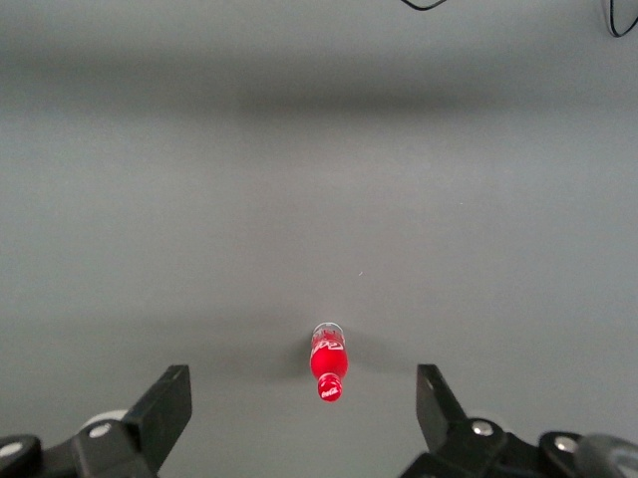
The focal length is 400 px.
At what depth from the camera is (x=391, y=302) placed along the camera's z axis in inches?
25.06

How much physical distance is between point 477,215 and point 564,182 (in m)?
0.14

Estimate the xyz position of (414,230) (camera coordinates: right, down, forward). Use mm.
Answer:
(141, -9, 626)

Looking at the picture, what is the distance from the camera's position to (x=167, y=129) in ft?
2.01

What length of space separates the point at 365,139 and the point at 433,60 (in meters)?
0.16

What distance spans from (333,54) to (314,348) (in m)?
0.45

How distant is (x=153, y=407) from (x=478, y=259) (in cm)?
59.2

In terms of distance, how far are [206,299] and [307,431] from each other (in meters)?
0.28

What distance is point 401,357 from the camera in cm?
64.6

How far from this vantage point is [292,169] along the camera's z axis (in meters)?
0.62

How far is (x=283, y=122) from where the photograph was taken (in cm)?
61.3

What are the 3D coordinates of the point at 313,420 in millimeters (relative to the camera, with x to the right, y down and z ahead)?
(-19, 306, 657)

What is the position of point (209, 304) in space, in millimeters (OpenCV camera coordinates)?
(-185, 110, 636)

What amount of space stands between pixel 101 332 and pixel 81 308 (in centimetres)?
4.9

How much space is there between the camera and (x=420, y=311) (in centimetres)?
63.8

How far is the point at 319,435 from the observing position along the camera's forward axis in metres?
0.66

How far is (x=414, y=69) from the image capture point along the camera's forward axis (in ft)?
1.99

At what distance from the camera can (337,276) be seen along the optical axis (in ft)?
2.08
